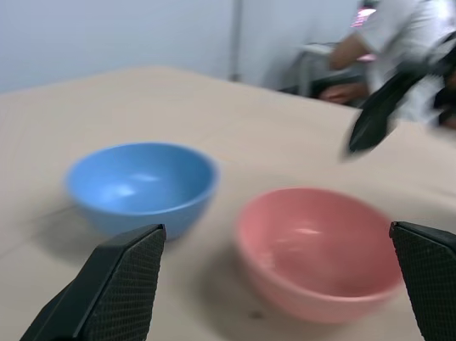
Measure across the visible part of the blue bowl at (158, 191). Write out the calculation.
True size: about 12.9 cm
Edge pixels: (66, 184), (211, 195)
Apparent size = sqrt((211 - 66)^2 + (195 - 184)^2) = 145 px
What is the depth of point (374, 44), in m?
1.019
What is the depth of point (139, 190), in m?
0.356
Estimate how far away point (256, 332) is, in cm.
23.5
